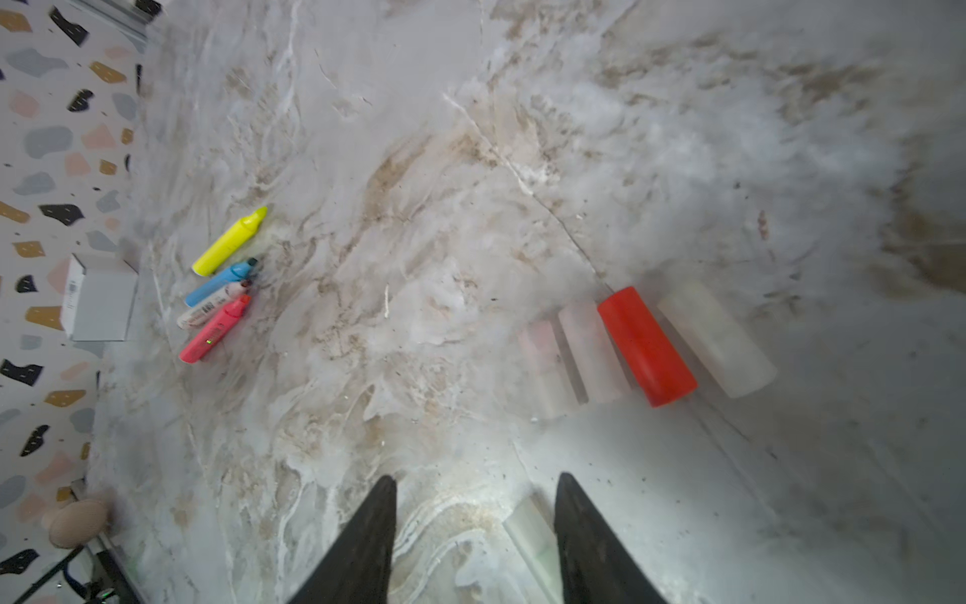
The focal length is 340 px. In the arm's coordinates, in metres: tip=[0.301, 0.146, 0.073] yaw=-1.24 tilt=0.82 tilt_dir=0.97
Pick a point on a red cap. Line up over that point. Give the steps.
Red cap: pixel (646, 345)
Spot straight below the gripper: (552, 449)
Offset right in the image ≈ 0.040 m
Offset up in the image ≈ 0.039 m
Image right, in the arm's axes = (cos(yaw), sin(yaw)) = (cos(-1.24), sin(-1.24)) = (0.325, -0.946)
Image up, in the arm's axes = (-sin(yaw), cos(yaw)) = (0.946, 0.325)
Move = offset right × image right + offset up × image up = 0.040 × (0.325, -0.946) + 0.039 × (0.946, 0.325) = (0.050, -0.025) m
Target = tip + move = (0.301, 0.146) + (0.050, -0.025) = (0.351, 0.121) m
Distance to move = √(0.050² + (-0.025)²) = 0.056 m
Already lined up (within 0.02 m)? 0.056 ≥ 0.02, so no
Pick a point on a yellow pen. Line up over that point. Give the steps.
Yellow pen: pixel (229, 241)
Spot straight below the gripper: (552, 449)
Offset right in the image ≈ -0.287 m
Offset up in the image ≈ 0.129 m
Image right, in the arm's axes = (cos(yaw), sin(yaw)) = (cos(-1.24), sin(-1.24)) = (0.325, -0.946)
Image up, in the arm's axes = (-sin(yaw), cos(yaw)) = (0.946, 0.325)
Move = offset right × image right + offset up × image up = -0.287 × (0.325, -0.946) + 0.129 × (0.946, 0.325) = (0.029, 0.313) m
Target = tip + move = (0.301, 0.146) + (0.029, 0.313) = (0.330, 0.459) m
Distance to move = √(0.029² + 0.313²) = 0.314 m
Already lined up (within 0.02 m)? 0.314 ≥ 0.02, so no
